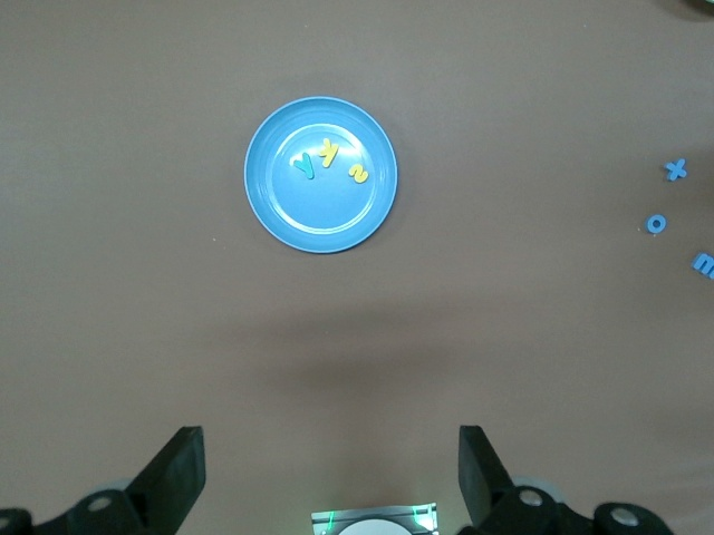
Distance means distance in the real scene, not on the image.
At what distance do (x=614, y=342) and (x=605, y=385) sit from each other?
65mm

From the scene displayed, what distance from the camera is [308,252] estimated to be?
597 mm

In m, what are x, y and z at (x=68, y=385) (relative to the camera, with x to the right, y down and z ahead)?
(-0.427, 0.165, 0.627)

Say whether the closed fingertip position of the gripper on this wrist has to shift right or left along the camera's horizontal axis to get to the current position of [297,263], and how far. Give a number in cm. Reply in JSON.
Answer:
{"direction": "left", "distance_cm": 7.7}

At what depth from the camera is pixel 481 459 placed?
125mm

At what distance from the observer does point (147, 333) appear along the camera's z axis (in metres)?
0.61

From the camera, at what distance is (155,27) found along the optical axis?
54.7cm

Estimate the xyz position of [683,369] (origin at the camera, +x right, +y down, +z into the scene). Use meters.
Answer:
(0.472, 0.142, 0.626)

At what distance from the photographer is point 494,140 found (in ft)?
1.88

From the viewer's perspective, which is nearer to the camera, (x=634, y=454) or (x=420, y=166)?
(x=420, y=166)

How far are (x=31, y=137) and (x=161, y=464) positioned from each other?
632 millimetres

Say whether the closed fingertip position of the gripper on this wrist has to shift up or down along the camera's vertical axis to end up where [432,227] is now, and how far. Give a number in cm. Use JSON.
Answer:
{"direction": "up", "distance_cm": 12.3}

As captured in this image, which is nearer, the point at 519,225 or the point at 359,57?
the point at 359,57

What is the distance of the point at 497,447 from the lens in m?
0.65

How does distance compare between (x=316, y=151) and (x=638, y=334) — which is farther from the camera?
(x=638, y=334)

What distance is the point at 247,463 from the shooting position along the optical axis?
0.65 m

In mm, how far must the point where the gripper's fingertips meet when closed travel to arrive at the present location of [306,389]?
482

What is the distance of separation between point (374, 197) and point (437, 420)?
1.110 ft

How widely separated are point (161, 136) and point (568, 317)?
2.009ft

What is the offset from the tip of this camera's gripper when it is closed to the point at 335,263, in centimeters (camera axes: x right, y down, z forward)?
(-2.4, -7.4, 43.5)

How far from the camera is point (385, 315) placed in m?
0.61

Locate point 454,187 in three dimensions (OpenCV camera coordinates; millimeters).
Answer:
(127, -114, 582)

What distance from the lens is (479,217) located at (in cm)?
58.9

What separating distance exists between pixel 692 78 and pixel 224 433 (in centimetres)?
80.7

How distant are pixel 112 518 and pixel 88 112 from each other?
61.7 cm
